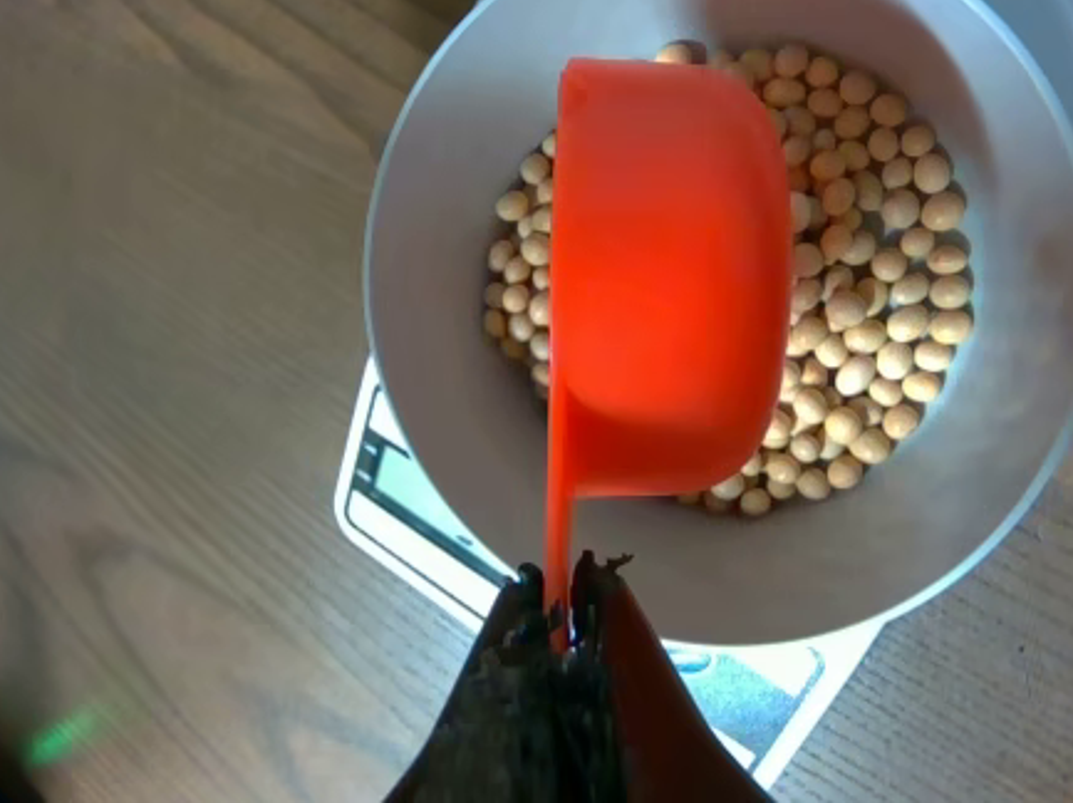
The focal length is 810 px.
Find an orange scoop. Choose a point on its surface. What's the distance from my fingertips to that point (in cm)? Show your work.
Where the fingertips would meet: pixel (538, 647), depth ≈ 9.5 cm
Orange scoop: pixel (672, 204), depth ≈ 9.5 cm
Ahead = object depth - fingertip depth = 9.5 - 9.5 = 0.0 cm
Right of the fingertips ≈ 1.6 cm
Down from the fingertips ≈ -5.2 cm
Distance = √(ahead² + right² + down²) = √(0.0² + 1.6² + (-5.2)²) = 5.4 cm
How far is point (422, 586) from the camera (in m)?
0.25
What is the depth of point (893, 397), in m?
0.15
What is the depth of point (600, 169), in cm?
9.5
